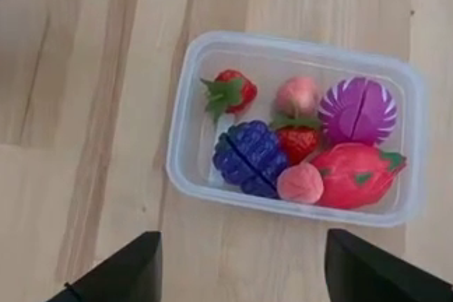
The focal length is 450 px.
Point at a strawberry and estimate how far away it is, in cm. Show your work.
Location: (232, 91)
Edges: (208, 99), (255, 84)
Size in pixels = sqrt((255 - 208)^2 + (99 - 84)^2) = 49 px
True size ≈ 3.8 cm
Depth = focal length * true size / size in pixels = 450 * 3.8 / 49 = 34.9 cm
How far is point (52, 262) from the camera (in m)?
0.338
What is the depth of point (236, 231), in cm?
34.6
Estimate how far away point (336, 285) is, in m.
0.098
